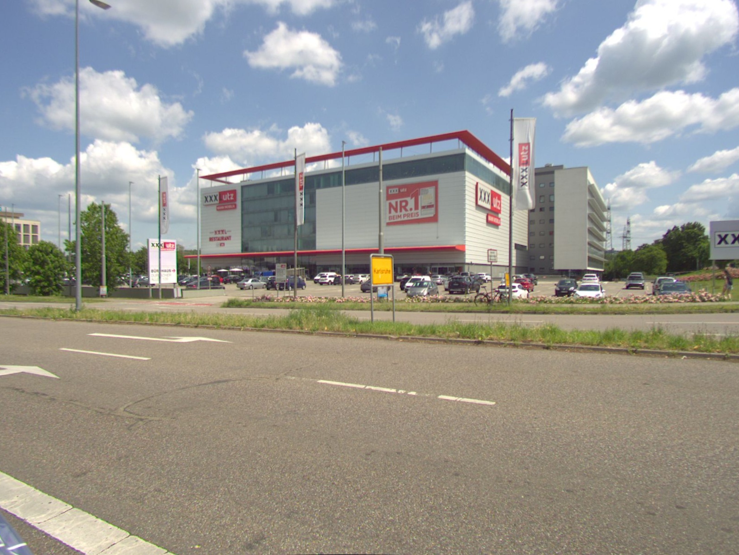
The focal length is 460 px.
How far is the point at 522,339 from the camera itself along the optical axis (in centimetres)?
835

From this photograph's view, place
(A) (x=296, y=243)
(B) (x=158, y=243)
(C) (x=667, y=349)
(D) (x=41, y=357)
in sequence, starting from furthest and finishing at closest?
(B) (x=158, y=243)
(A) (x=296, y=243)
(D) (x=41, y=357)
(C) (x=667, y=349)

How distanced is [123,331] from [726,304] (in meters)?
22.4

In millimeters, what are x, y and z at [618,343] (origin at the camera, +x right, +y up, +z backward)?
(4014, -1034, -7677)

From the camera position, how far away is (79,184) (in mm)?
17197

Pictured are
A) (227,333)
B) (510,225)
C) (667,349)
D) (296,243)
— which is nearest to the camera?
(667,349)

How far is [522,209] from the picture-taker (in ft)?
86.5

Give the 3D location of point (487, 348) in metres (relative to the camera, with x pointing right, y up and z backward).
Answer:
(2.07, -1.20, -8.22)

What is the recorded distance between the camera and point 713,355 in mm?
6949

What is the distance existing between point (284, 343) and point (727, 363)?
7.14 metres

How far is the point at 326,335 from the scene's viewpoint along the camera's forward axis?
400 inches

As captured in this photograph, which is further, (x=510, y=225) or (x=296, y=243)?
(x=296, y=243)

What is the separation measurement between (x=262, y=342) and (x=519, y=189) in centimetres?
2088

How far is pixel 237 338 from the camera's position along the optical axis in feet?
33.4

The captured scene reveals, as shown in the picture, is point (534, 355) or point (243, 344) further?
point (243, 344)

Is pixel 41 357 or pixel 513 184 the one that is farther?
pixel 513 184

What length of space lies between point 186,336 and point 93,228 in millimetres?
45374

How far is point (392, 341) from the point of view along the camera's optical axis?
30.0 feet

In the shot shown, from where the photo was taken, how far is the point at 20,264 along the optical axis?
6193 cm

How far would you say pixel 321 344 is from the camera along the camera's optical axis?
9038 mm

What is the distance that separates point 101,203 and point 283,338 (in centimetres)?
4461

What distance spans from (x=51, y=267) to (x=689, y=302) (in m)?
62.6

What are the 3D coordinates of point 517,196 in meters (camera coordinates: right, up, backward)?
(8.28, 4.45, -26.46)
